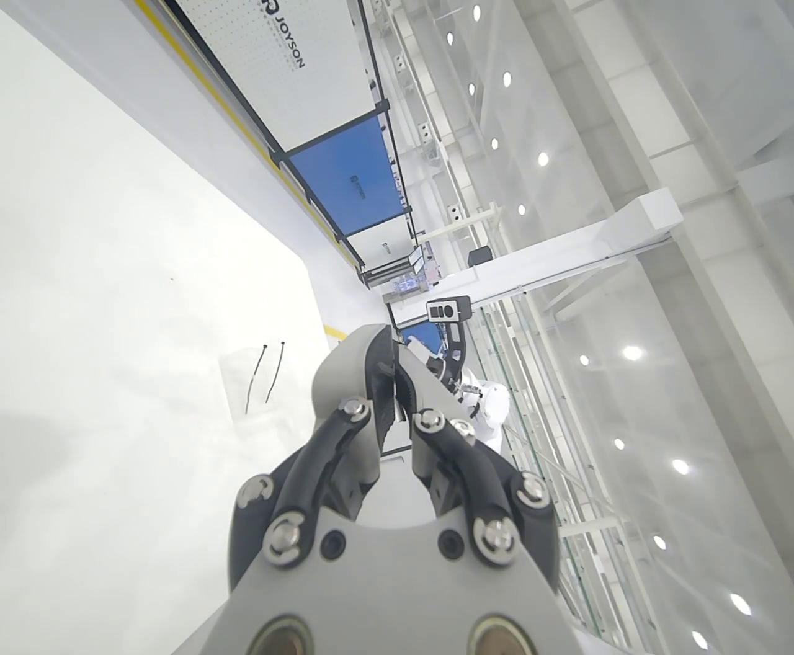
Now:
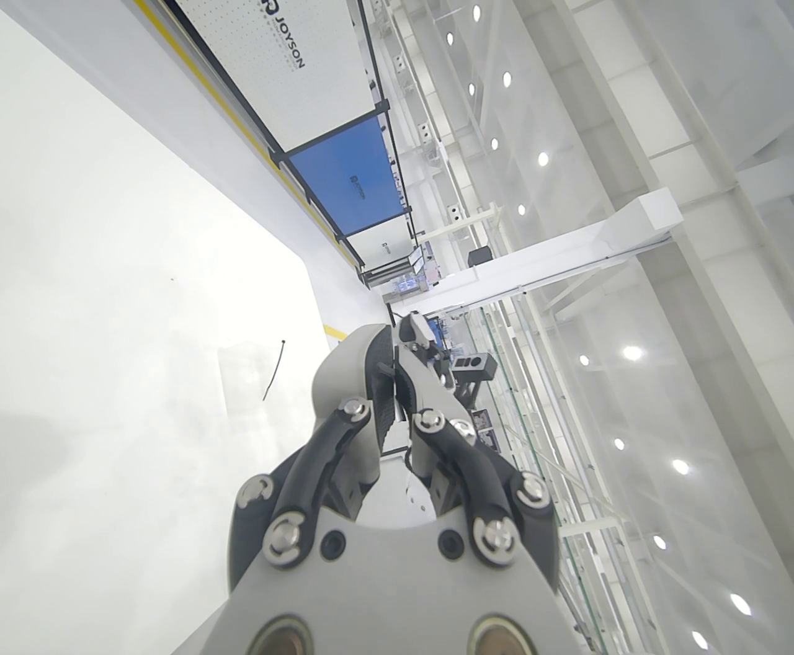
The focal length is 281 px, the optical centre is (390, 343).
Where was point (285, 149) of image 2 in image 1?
[285, 149]
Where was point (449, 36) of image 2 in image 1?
[449, 36]
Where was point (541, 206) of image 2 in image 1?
[541, 206]
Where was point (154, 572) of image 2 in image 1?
[155, 573]
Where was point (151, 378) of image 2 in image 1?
[152, 379]
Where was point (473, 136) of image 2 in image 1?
[473, 136]
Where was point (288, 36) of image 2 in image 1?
[288, 35]
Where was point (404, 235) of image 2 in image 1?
[404, 235]
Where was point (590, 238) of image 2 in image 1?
[590, 238]
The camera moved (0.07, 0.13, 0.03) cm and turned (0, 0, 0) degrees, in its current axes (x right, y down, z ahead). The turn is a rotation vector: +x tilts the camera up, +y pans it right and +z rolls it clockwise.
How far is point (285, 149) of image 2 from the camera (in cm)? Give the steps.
In image 1: (285, 149)
Lens distortion: small
With the camera's turn undone = (285, 149) rotated by (0, 0, 0) degrees = (285, 149)
Disparity in x = 285 - 285 = 0 px, too small to triangulate
Depth by eye ≈ 198.1 cm
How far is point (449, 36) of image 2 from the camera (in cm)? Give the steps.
In image 1: (449, 36)
Lens distortion: too large to triangulate
Depth by eye ≈ 454.5 cm
